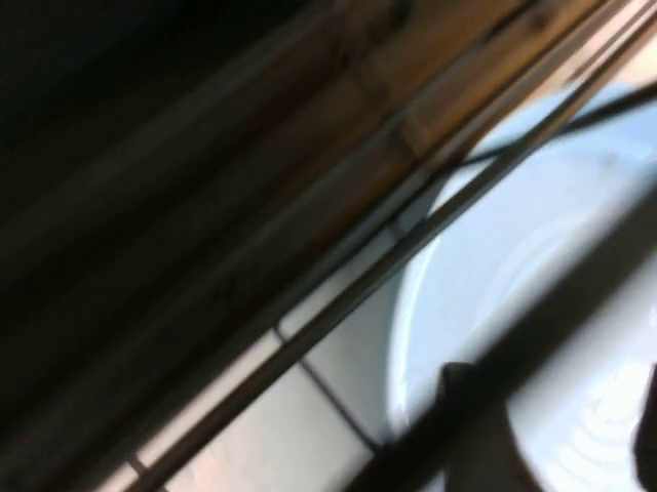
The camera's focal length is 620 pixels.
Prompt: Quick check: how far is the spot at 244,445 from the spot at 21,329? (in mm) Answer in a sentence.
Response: The actual distance between the spot at 244,445 and the spot at 21,329 is close to 76 mm.

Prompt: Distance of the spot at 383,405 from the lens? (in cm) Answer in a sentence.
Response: The spot at 383,405 is at a depth of 22.6 cm.

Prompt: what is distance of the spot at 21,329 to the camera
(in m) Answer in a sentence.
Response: The spot at 21,329 is at a depth of 0.183 m.

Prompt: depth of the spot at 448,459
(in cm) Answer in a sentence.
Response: The distance from the camera to the spot at 448,459 is 8.1 cm.

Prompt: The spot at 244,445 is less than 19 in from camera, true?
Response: yes

